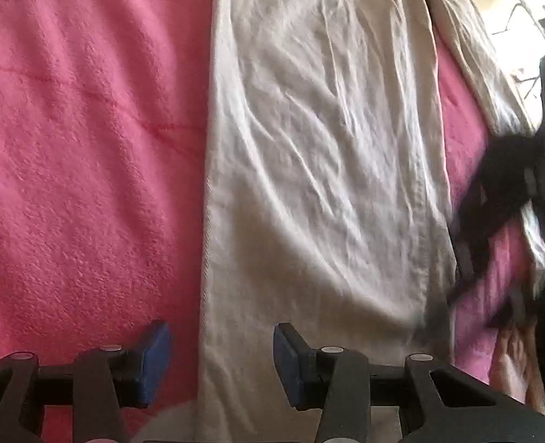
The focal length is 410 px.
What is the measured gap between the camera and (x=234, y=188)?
20.0cm

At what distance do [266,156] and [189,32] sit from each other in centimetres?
9.3

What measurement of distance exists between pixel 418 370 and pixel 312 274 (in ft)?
0.404

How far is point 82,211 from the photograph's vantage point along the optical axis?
16.0 centimetres

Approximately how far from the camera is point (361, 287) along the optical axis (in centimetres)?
23.2

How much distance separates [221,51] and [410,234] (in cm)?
17.1

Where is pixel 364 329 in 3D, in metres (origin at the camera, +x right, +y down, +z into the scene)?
(0.054, 0.061, 0.224)

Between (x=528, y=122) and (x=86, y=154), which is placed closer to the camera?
(x=86, y=154)

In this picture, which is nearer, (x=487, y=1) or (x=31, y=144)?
(x=31, y=144)

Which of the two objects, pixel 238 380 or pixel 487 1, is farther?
pixel 487 1

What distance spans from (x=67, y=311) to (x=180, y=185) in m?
0.080

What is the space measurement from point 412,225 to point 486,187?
0.068 metres

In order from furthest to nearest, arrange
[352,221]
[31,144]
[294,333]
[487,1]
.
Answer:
[487,1] > [352,221] > [31,144] > [294,333]

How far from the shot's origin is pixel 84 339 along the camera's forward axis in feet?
0.471

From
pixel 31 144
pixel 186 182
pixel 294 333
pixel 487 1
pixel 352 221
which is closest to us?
pixel 294 333

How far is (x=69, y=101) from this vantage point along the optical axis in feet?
0.562

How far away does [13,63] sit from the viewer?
0.526 feet

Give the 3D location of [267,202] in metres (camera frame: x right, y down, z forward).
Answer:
(-0.003, -0.010, 0.208)

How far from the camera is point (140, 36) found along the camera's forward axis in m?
0.203

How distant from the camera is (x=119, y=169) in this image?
0.175m

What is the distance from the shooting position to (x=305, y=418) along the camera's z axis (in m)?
0.183

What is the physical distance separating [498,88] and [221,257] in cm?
48.3

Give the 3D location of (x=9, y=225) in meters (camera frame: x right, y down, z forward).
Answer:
(-0.106, 0.001, 0.139)
